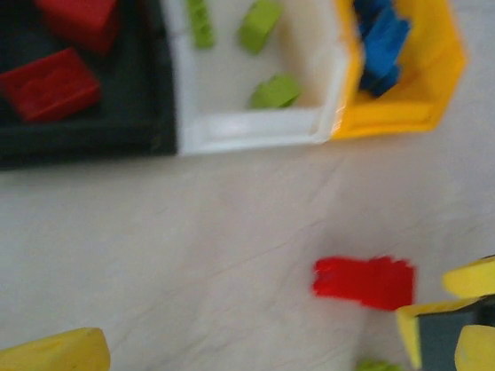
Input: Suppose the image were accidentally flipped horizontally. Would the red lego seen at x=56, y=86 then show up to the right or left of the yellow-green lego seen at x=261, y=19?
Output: Right.
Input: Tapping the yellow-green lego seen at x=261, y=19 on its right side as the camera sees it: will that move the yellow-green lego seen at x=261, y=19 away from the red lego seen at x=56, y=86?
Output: No.
